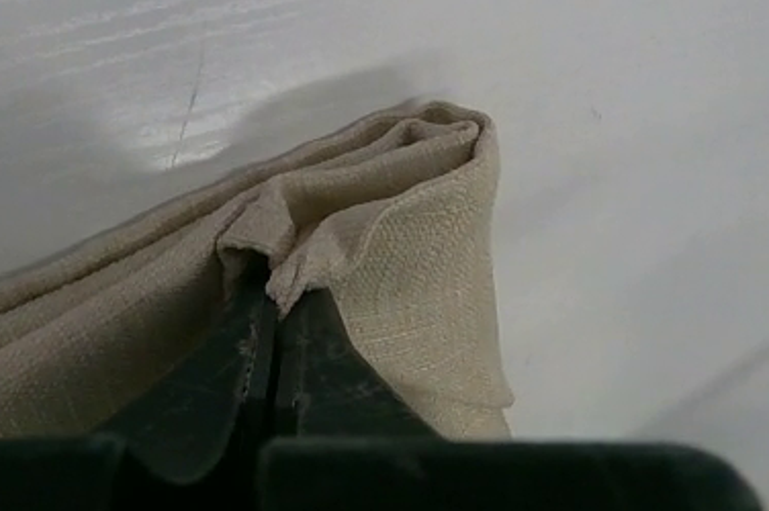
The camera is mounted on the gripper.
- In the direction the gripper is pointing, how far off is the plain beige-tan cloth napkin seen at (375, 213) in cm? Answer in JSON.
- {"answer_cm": 0.7}
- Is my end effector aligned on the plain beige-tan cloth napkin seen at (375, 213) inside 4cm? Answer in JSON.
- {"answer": true}
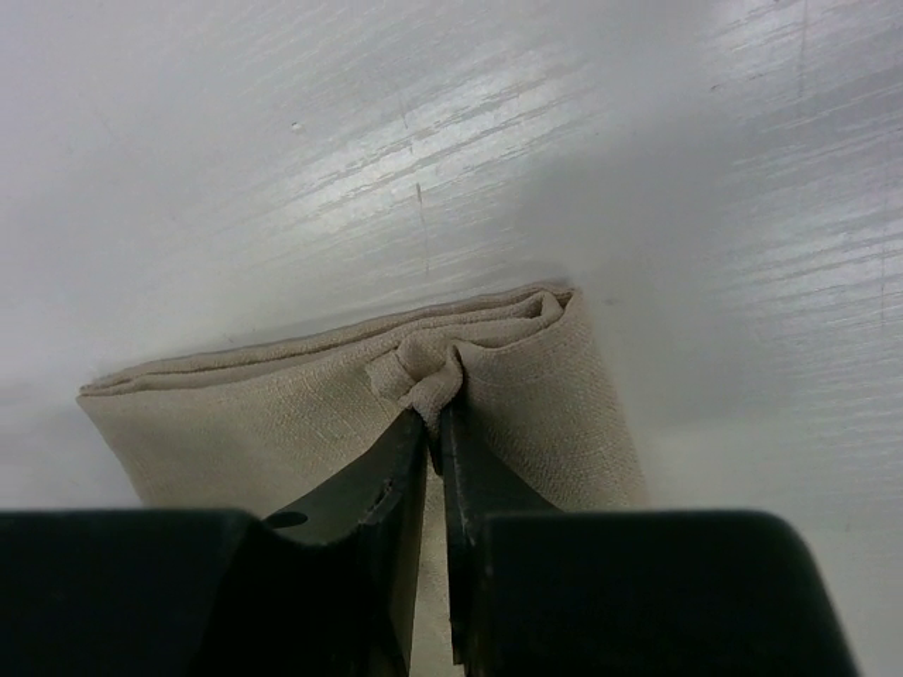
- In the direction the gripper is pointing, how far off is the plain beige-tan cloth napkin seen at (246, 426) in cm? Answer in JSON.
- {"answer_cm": 0.9}
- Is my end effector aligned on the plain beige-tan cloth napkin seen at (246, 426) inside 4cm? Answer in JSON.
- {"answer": false}
